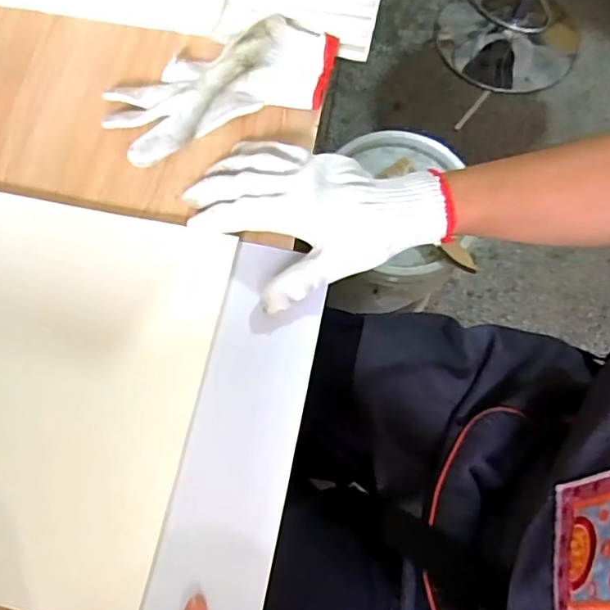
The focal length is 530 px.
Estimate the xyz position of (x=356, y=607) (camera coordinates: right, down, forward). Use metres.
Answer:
(0.040, 0.242, 0.427)

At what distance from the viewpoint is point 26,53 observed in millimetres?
458

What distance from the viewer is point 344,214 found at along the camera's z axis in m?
0.360

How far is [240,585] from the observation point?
1.023 ft

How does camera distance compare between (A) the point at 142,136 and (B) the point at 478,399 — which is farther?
(B) the point at 478,399

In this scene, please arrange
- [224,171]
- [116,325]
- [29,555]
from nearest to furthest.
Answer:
[29,555]
[116,325]
[224,171]

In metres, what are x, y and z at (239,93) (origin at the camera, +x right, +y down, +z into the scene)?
(-0.054, -0.173, 0.435)

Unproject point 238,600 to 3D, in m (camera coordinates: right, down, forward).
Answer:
(-0.039, 0.173, 0.307)

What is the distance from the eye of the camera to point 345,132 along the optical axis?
1.475m

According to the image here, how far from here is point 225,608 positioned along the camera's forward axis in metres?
0.303

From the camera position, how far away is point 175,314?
36.6 centimetres

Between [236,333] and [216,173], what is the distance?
12.3cm

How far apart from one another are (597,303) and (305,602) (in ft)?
3.577

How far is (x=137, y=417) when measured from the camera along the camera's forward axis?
0.341 meters

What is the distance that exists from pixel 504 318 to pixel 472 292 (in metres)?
0.094

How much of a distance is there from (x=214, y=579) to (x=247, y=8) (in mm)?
424

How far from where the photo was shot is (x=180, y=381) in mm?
353

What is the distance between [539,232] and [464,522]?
0.233 meters

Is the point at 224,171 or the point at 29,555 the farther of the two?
the point at 224,171

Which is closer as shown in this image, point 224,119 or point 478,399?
point 224,119

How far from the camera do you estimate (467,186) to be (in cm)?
36.3

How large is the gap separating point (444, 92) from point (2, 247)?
1382 millimetres

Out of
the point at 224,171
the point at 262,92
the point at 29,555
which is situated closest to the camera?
the point at 29,555
